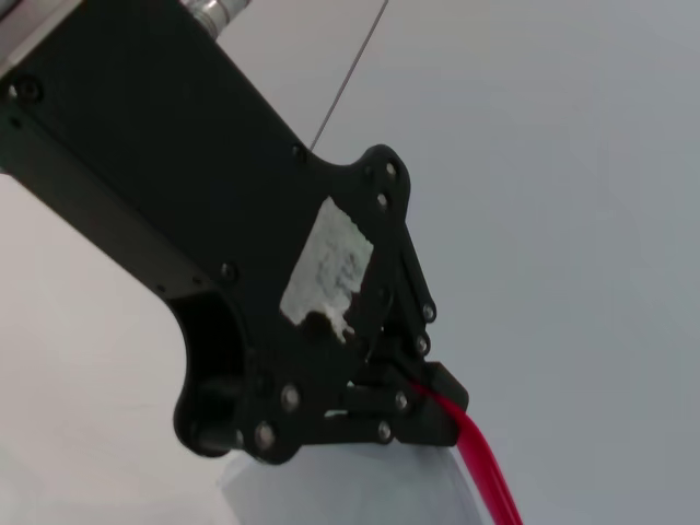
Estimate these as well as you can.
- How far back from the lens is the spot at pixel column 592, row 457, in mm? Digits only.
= 351
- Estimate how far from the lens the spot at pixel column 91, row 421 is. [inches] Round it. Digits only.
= 17
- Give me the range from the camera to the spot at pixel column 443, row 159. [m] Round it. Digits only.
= 0.43
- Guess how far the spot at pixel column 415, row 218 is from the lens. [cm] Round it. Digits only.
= 43
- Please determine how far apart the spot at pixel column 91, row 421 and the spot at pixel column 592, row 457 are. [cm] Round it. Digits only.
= 30
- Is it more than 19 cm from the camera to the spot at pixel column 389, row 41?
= yes
